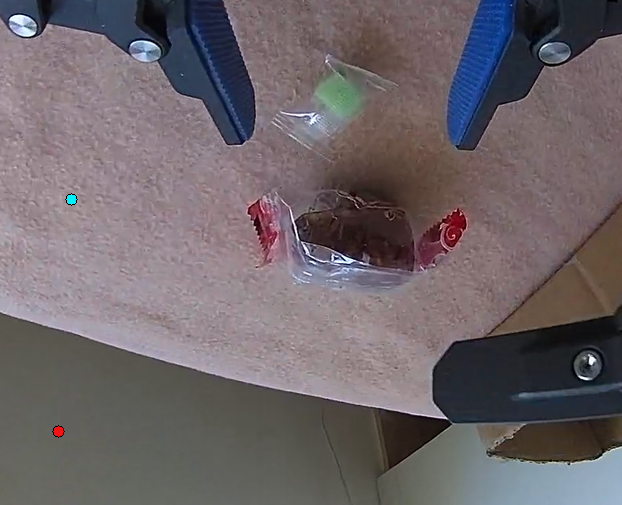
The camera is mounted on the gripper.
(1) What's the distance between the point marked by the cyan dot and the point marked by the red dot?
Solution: They're about 0.50 m apart.
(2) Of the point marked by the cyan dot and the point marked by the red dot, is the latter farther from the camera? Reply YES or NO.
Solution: YES.
